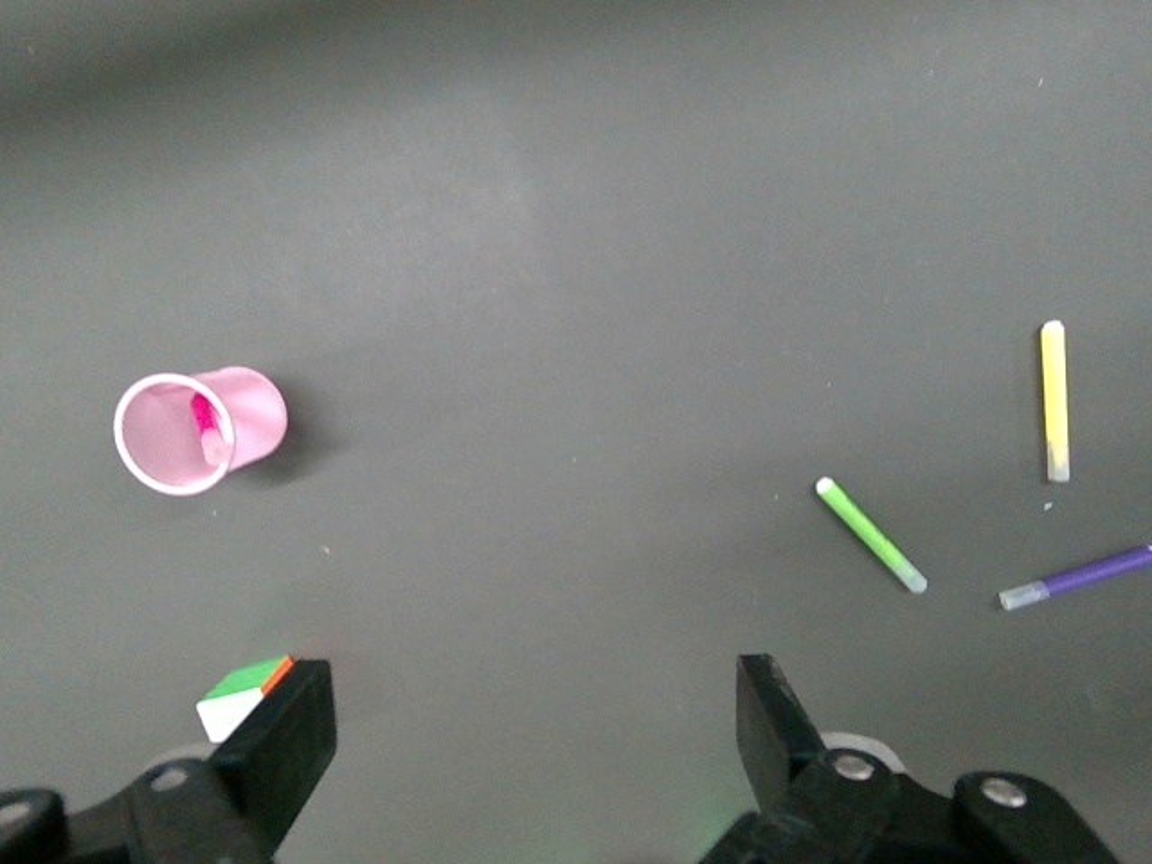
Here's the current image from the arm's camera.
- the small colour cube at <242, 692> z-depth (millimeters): 594
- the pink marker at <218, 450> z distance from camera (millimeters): 559
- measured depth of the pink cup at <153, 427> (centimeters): 53.6
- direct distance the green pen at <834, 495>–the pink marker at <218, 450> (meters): 0.507
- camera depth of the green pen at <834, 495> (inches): 23.0
